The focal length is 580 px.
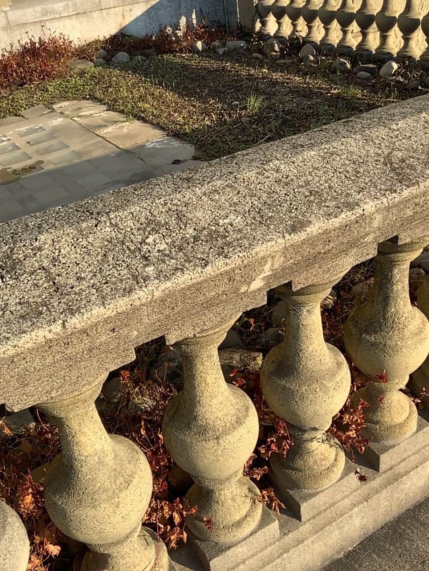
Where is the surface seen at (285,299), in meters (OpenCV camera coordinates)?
(0.14, 0.03, 1.17)

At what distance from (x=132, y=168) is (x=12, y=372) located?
111 inches

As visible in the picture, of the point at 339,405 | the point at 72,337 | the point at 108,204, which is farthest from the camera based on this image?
the point at 339,405

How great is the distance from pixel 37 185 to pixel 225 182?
2585 mm

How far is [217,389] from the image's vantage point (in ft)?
3.75

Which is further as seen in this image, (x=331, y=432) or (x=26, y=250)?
(x=331, y=432)

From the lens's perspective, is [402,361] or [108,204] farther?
[402,361]

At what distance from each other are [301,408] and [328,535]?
42 cm

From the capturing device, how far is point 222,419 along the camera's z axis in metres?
1.14

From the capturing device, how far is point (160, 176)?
1.03 meters

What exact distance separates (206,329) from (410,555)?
971 mm

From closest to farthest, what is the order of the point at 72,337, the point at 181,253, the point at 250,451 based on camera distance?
the point at 72,337 → the point at 181,253 → the point at 250,451

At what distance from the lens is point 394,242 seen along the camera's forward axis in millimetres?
1214

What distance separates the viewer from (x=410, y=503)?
5.24 ft

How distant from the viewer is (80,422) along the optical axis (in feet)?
3.31

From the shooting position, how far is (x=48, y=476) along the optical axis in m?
1.12

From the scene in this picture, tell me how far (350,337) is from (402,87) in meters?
3.70

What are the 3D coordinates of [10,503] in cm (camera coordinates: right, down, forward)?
(-40, 43, 114)

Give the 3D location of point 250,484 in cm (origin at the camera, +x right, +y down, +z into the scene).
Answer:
(8, 47, 136)

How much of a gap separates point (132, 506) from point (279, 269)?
53 centimetres

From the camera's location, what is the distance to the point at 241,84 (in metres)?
4.67

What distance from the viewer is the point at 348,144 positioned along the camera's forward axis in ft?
3.48
